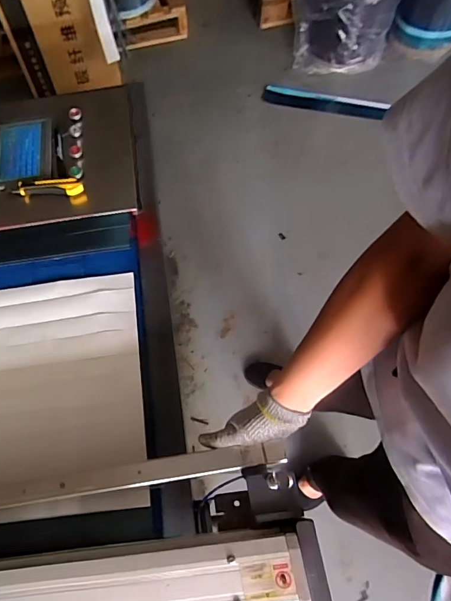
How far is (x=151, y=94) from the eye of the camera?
1.88 meters

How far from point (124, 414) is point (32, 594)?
27.0 centimetres

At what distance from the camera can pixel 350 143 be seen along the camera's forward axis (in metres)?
2.11

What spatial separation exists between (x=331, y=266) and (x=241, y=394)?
0.65 m

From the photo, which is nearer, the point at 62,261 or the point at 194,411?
the point at 62,261

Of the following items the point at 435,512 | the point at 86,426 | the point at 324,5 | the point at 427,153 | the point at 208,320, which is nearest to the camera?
the point at 427,153

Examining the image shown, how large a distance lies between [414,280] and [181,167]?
171.3 cm

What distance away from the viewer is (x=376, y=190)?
211.4 centimetres

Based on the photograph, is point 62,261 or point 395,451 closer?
point 395,451

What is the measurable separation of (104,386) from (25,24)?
172.5 centimetres

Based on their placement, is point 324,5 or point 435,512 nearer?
point 435,512

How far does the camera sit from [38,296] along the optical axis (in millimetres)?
693

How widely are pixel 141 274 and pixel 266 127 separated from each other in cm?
154.6

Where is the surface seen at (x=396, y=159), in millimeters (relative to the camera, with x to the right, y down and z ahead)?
(122, -100, 326)

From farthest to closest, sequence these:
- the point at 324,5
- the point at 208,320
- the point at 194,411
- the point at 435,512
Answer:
1. the point at 324,5
2. the point at 208,320
3. the point at 194,411
4. the point at 435,512

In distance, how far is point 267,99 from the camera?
2.04m

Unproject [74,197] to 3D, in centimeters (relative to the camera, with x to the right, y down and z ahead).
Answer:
(-31.5, -20.8, 80.6)

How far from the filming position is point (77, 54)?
1.78 metres

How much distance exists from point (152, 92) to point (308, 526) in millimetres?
1933

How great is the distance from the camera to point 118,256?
0.74 meters

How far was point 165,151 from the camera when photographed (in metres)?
1.95

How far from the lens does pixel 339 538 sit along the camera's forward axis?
118.9 cm

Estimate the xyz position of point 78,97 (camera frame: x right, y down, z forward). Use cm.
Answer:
(-35.1, -46.9, 94.8)
